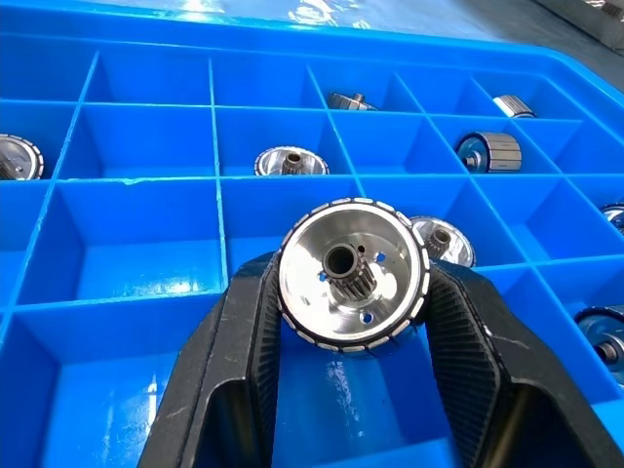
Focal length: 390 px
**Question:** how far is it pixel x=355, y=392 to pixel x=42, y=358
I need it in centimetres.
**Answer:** approx. 9.1 cm

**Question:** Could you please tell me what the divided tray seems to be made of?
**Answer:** It seems to be made of plastic.

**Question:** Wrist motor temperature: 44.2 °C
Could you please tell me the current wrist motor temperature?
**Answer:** The wrist motor temperature is 44.2 °C.

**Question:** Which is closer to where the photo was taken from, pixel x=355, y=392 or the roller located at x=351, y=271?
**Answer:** the roller located at x=351, y=271

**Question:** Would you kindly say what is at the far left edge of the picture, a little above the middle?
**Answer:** It is a round, shiny metal part with a notched rim, partly cut off by the edge.

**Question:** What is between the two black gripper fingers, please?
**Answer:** A round metal part

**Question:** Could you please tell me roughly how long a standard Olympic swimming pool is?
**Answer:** 50 metres

